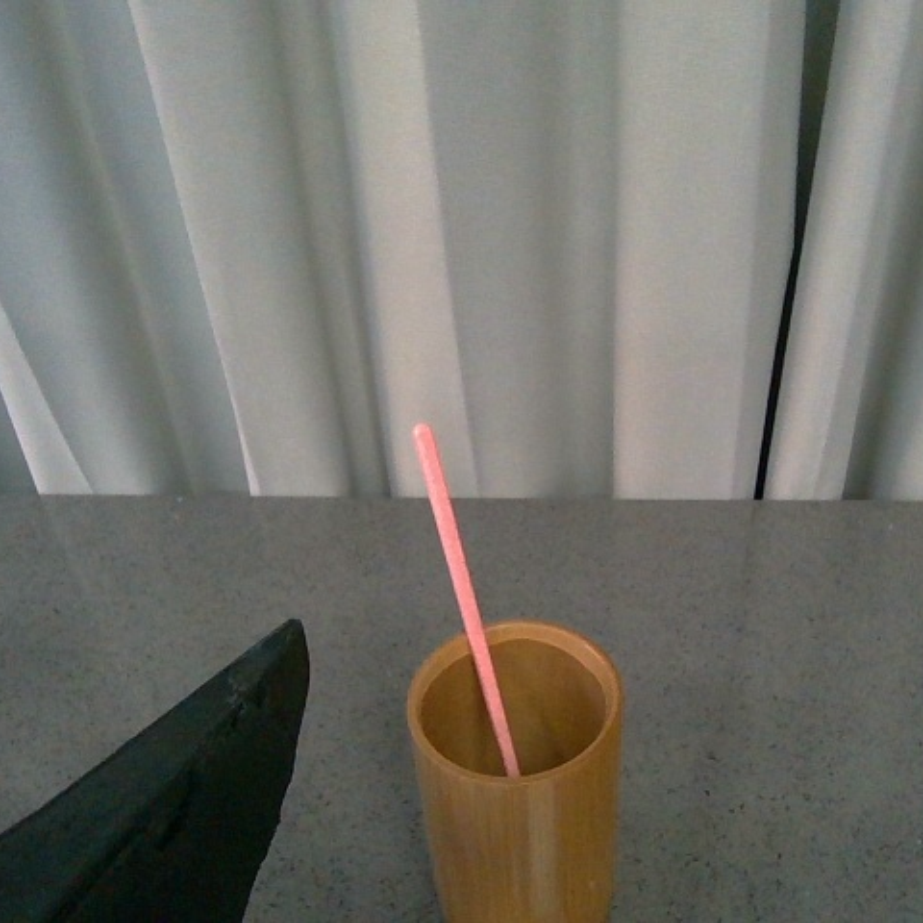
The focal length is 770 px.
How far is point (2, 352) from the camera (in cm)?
59.1
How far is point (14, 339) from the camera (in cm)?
58.2
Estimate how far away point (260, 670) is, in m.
0.086
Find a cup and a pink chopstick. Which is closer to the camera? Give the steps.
Cup: pixel (520, 847), depth ≈ 27.0 cm
Pink chopstick: pixel (425, 447), depth ≈ 30.3 cm
Compare the depths: 27.0 < 30.3
Answer: cup
